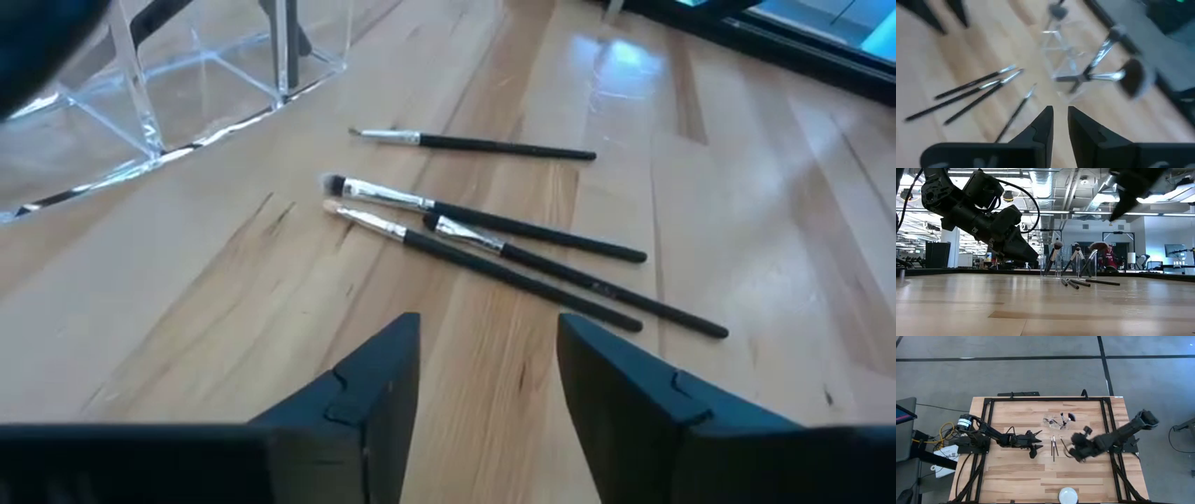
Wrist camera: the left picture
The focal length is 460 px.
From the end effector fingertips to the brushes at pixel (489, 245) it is 91 millimeters.
